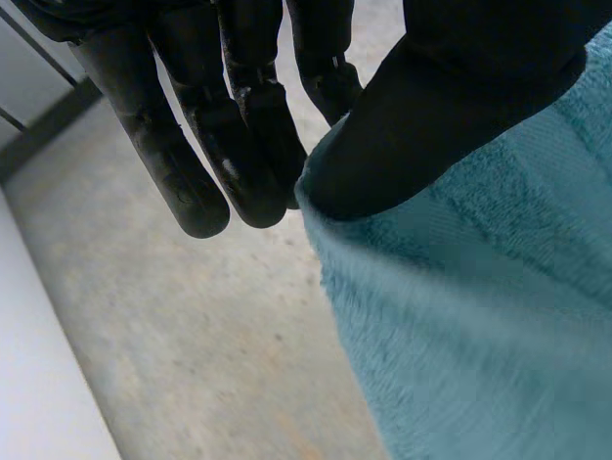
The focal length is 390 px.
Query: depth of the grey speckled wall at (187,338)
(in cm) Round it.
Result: Approximately 64 cm
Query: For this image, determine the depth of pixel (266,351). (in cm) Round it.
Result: Approximately 58 cm
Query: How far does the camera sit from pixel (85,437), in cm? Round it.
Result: Approximately 55 cm
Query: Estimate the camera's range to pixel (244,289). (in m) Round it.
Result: Approximately 0.65 m
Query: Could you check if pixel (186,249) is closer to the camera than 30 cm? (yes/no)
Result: No
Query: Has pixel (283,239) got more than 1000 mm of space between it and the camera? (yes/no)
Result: No
